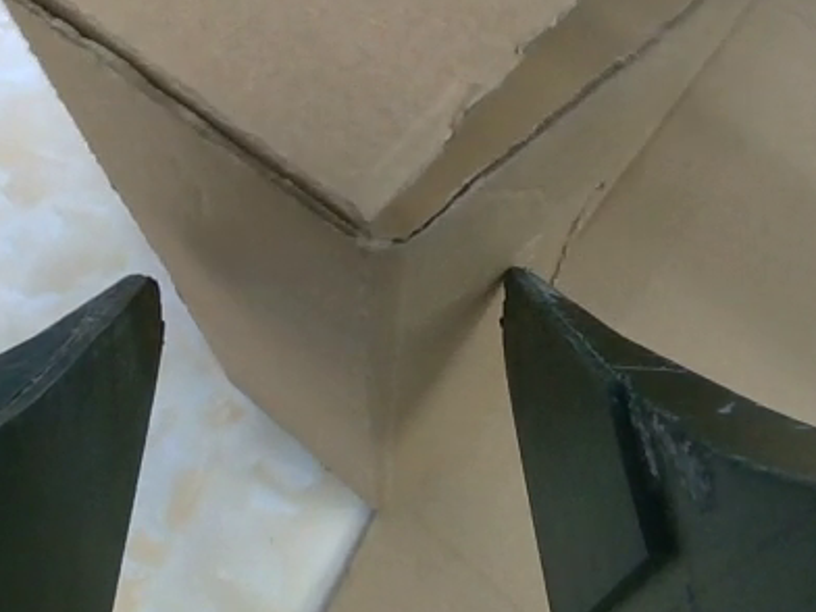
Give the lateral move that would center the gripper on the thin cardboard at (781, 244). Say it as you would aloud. Right by sixteen centimetres.
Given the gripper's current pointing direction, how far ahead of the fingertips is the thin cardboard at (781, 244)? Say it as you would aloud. Nine centimetres.
